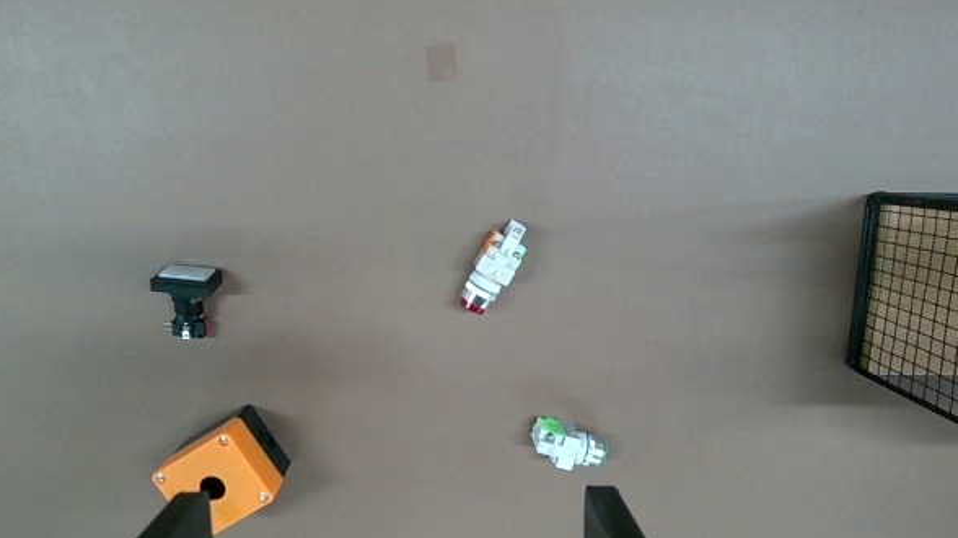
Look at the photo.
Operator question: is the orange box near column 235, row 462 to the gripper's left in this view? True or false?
true

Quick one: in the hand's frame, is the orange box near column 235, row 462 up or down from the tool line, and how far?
down: 5.1 in

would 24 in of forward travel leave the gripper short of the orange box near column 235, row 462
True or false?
false

